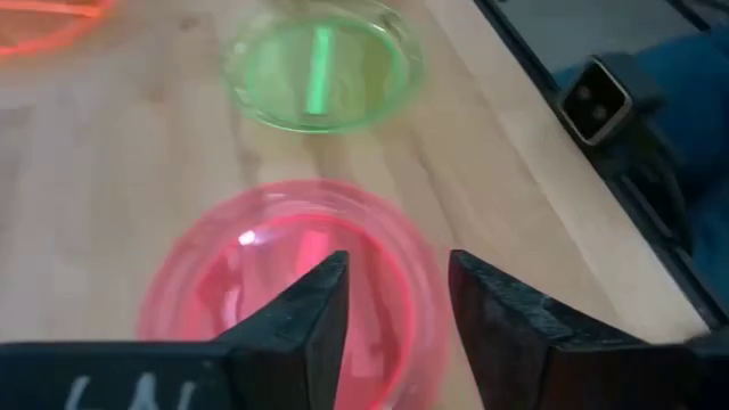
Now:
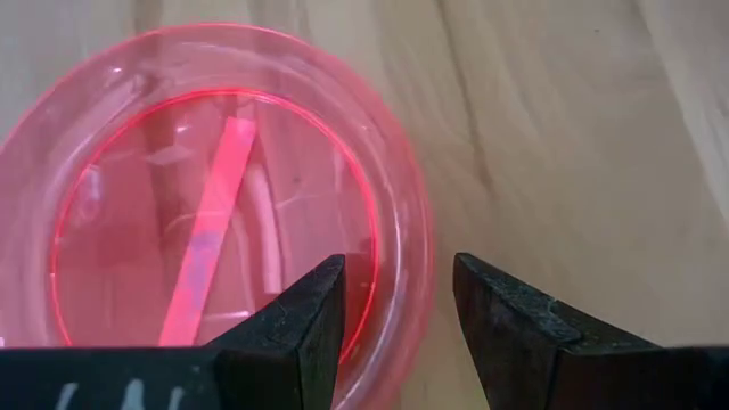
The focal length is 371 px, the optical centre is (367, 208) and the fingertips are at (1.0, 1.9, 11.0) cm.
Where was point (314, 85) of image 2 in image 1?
[360, 213]
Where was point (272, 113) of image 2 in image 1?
[336, 229]
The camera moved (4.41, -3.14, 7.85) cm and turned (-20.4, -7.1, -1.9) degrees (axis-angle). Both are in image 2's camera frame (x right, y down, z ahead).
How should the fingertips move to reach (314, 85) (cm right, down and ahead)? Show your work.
Same point in image 1: (360, 213)
Lens distortion: small
With the camera's turn undone = (360, 213) rotated by (20.4, 7.1, 1.9) degrees = (410, 76)
Parallax in x = 410 - 314 = 96 px
Pixels from centre = 410 - 367 = 43 px
Depth = (focal length * move right - pixels from centre * move ahead) / parallax = (371 * 4.41 - 43 * 7.85) / 96 = (1636.11 - 337.55) / 96 = 1298.56 / 96 = 13.5 cm
Right of the camera = (x - centre x) * depth / focal length = (314 - 367) * 13.5 / 371 = -1.9 cm
Down from the camera = (y - centre y) * depth / focal length = (85 - 208) * 13.5 / 371 = -4.5 cm
Offset = (right, down, depth) - fingertips = (-1.9, -4.5, 13.5) - (1.0, 1.9, 11.0) = (-2.9, -6.4, 2.5) cm
If I closed now, would that point be between the fingertips? no
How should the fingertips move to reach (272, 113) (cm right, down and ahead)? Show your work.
Same point in image 1: (336, 229)
Lens distortion: small
With the camera's turn undone = (336, 229) rotated by (20.4, 7.1, 1.9) degrees = (384, 93)
Parallax in x = 384 - 272 = 112 px
Pixels from centre = 384 - 367 = 17 px
Depth = (focal length * move right - pixels from centre * move ahead) / parallax = (371 * 4.41 - 17 * 7.85) / 112 = (1636.11 - 133.45) / 112 = 1502.66 / 112 = 13.4 cm
Right of the camera = (x - centre x) * depth / focal length = (272 - 367) * 13.4 / 371 = -3.4 cm
Down from the camera = (y - centre y) * depth / focal length = (113 - 208) * 13.4 / 371 = -3.4 cm
Offset = (right, down, depth) - fingertips = (-3.4, -3.4, 13.4) - (1.0, 1.9, 11.0) = (-4.4, -5.3, 2.4) cm
If I closed now, would that point be between the fingertips? no
